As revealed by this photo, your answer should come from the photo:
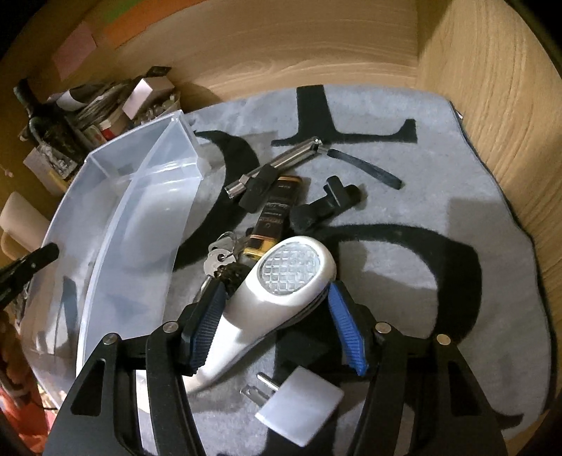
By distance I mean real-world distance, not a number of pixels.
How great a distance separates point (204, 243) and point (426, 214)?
0.607 feet

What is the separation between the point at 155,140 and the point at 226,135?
0.307 ft

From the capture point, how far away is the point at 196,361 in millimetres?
66

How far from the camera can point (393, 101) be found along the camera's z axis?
0.213 meters

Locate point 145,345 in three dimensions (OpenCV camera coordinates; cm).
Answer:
(-4.7, 4.1, 6.1)

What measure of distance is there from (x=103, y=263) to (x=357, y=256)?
160 mm

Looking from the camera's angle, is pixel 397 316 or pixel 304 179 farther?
pixel 304 179

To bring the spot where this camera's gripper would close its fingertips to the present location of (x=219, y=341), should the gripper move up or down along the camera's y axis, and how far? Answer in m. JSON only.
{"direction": "down", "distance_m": 0.025}

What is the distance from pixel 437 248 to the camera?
0.127 m

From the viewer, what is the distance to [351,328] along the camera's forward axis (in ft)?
0.252

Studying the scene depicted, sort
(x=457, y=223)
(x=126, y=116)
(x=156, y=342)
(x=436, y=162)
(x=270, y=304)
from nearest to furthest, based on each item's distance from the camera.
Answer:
(x=156, y=342) → (x=270, y=304) → (x=457, y=223) → (x=436, y=162) → (x=126, y=116)

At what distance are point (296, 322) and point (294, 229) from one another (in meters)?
0.066

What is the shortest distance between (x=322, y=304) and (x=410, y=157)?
16.5 cm

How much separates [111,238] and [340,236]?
151 millimetres

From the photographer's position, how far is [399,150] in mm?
183

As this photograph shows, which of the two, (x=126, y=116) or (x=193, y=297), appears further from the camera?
(x=126, y=116)

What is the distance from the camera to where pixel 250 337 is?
0.352 ft

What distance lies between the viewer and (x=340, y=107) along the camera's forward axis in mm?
236

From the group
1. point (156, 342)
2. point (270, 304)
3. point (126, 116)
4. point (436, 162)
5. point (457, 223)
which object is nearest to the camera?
point (156, 342)

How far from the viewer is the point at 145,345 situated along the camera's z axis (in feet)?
0.217

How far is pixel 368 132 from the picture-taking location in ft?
0.673

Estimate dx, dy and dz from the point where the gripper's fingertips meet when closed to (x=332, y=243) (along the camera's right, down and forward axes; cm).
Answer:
(4.0, -2.8, 2.1)

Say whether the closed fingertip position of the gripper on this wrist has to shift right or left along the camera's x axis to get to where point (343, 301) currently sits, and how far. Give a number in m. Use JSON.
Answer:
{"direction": "right", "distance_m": 0.030}

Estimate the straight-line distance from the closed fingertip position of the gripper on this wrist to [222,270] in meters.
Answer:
0.040

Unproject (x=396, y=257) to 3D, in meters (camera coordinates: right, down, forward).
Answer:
(0.085, 0.018, 0.133)

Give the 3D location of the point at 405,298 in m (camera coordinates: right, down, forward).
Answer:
(0.085, 0.043, 0.118)

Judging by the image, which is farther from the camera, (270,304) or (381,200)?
(381,200)
